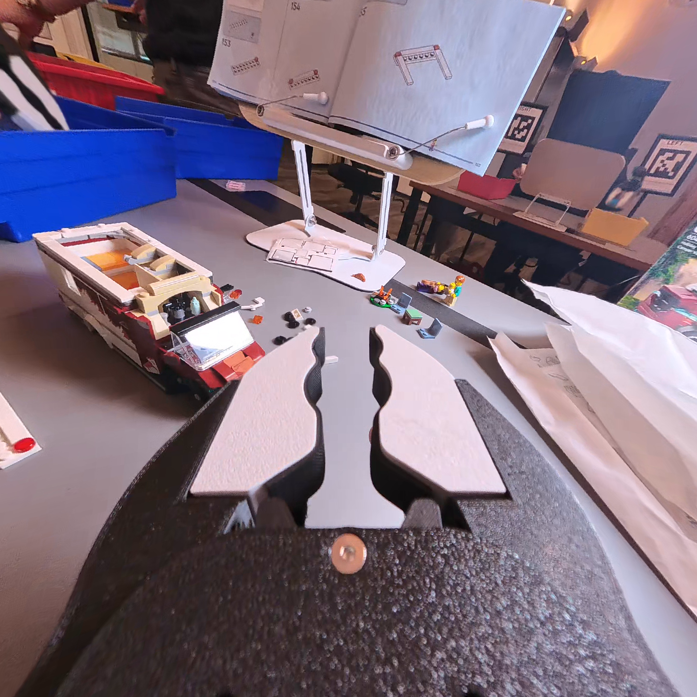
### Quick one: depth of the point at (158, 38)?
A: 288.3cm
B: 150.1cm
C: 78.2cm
C

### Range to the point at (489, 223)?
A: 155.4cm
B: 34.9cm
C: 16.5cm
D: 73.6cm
A

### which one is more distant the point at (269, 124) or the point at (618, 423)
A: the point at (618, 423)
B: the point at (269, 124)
B

